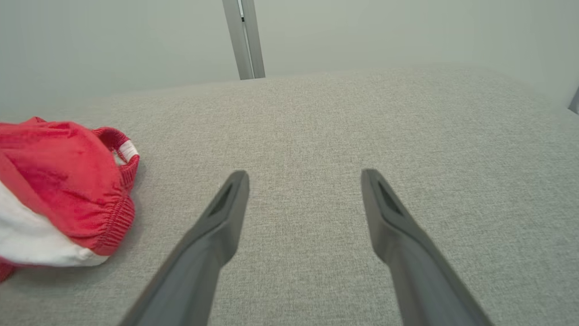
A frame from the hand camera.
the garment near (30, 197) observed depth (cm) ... 19
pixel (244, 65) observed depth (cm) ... 72
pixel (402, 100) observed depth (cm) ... 35
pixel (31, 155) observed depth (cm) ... 21
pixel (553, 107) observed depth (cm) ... 32
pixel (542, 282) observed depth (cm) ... 17
